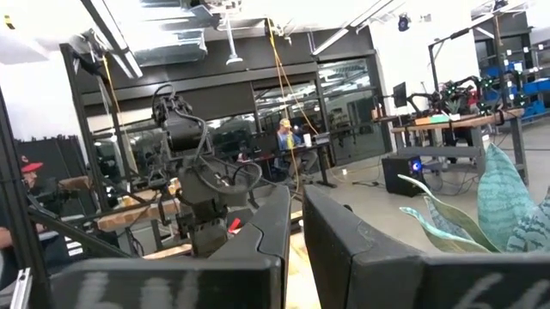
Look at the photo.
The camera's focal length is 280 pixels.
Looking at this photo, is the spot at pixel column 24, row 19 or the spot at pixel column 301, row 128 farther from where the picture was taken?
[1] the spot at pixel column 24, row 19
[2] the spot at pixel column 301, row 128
2
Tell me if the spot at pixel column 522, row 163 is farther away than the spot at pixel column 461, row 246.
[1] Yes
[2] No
1
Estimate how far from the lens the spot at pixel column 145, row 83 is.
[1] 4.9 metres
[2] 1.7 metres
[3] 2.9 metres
1
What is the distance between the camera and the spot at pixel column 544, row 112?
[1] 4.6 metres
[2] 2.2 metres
1
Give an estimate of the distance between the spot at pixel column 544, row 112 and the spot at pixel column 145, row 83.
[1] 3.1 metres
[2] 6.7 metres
2
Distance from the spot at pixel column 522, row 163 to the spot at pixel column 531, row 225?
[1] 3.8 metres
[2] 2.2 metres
1
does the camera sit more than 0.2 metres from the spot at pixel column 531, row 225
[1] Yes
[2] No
1
